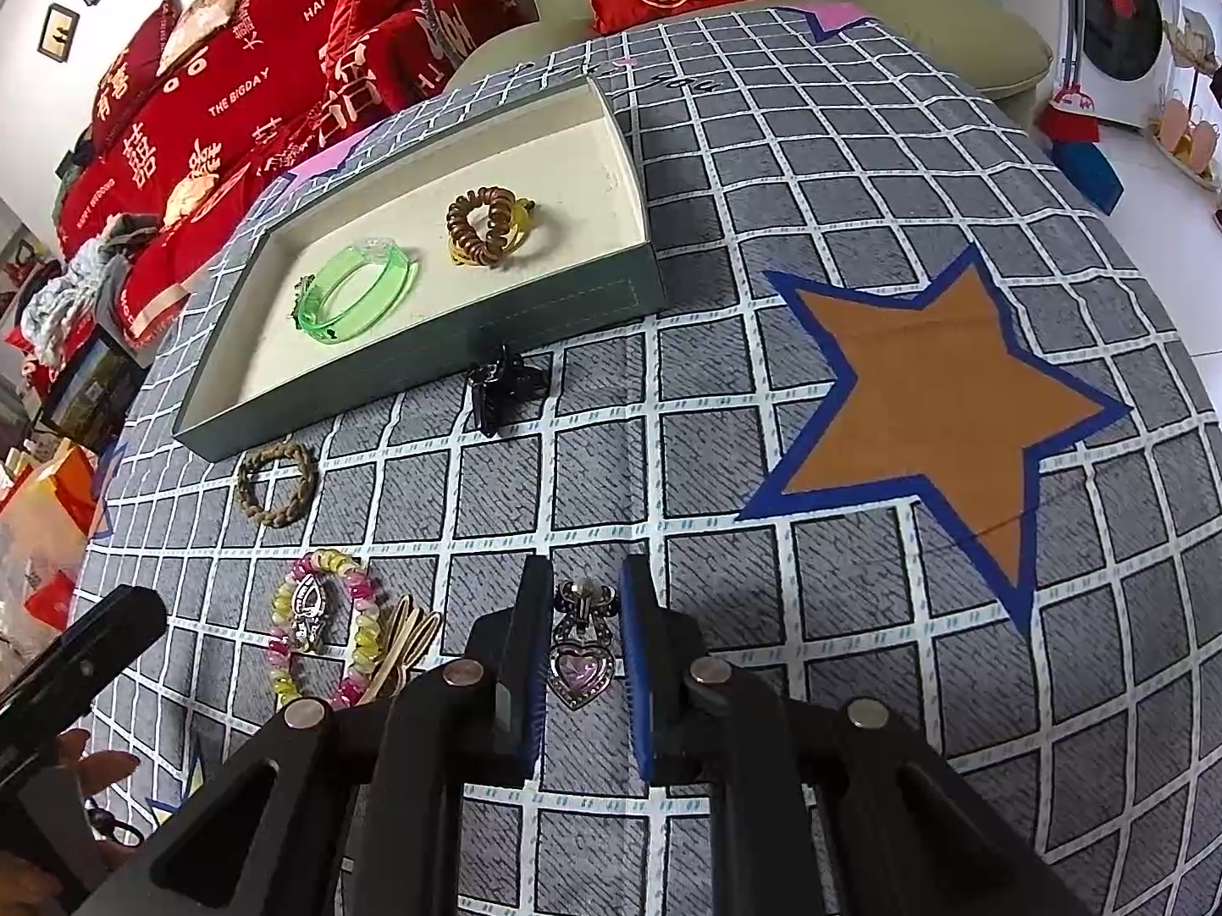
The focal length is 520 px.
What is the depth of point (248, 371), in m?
0.30
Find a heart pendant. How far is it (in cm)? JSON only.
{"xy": [583, 658], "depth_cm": 11.5}
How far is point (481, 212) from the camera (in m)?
0.28
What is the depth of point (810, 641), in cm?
12.8
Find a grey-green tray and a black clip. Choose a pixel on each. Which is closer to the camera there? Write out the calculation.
Grey-green tray: pixel (427, 365), depth ≈ 21.6 cm
Black clip: pixel (501, 381), depth ≈ 19.1 cm
Compare the depths: 19.1 < 21.6
Closer to the camera: black clip
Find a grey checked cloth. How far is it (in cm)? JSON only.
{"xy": [763, 142], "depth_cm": 24.3}
